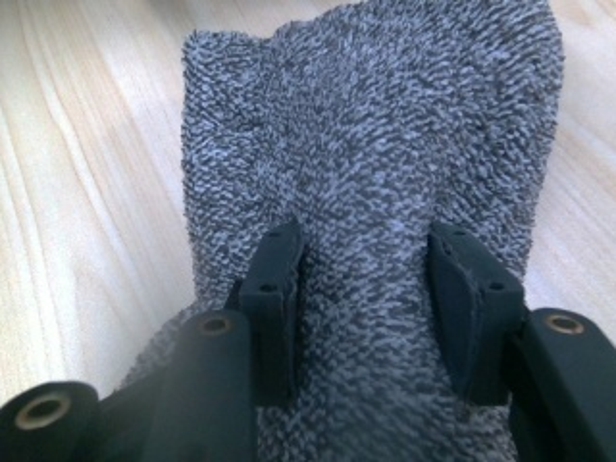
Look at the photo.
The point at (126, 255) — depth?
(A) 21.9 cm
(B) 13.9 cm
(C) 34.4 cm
(B) 13.9 cm
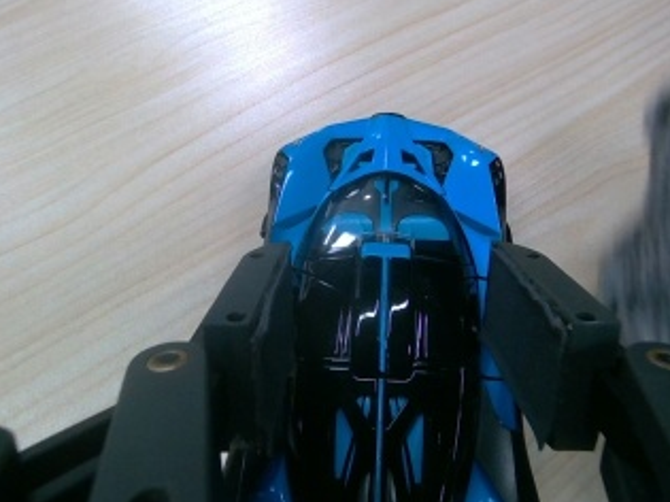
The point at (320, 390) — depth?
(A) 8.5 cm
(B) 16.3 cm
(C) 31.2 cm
(A) 8.5 cm
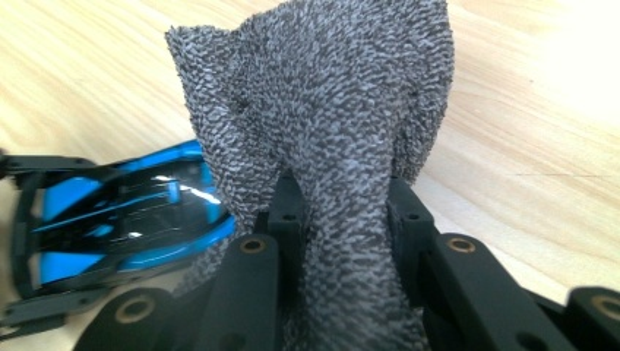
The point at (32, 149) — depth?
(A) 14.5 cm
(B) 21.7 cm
(B) 21.7 cm
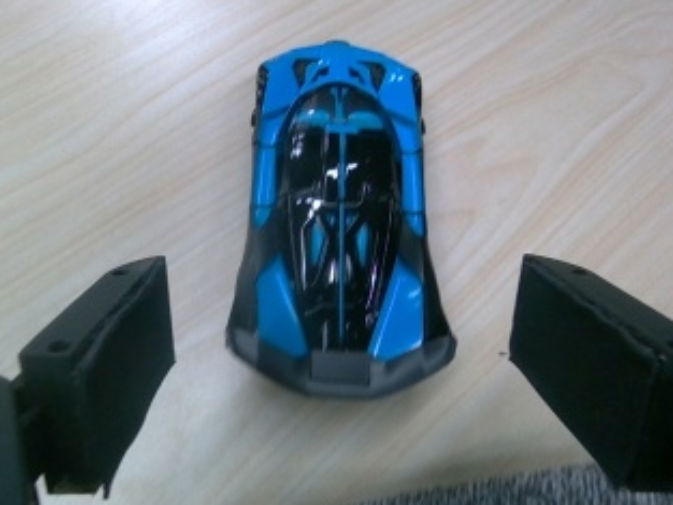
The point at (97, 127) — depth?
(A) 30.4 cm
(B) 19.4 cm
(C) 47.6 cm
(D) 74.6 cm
(B) 19.4 cm
